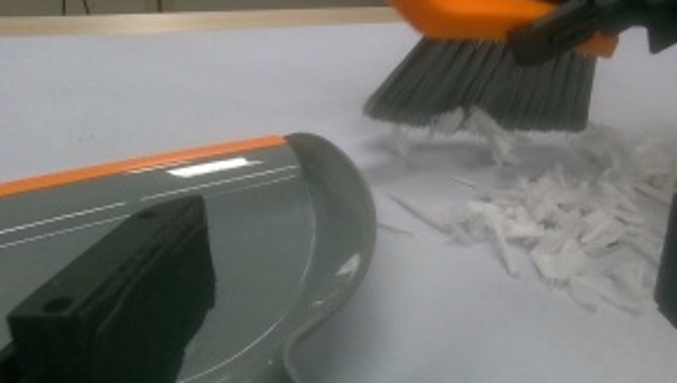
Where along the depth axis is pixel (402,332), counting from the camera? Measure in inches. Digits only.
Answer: 7.6
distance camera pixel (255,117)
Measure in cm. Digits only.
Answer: 30.7
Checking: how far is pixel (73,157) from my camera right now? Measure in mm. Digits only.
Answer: 256
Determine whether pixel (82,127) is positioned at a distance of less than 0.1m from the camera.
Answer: No
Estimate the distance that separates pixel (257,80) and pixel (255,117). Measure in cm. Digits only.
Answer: 5.1
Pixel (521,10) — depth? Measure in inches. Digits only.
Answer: 9.6
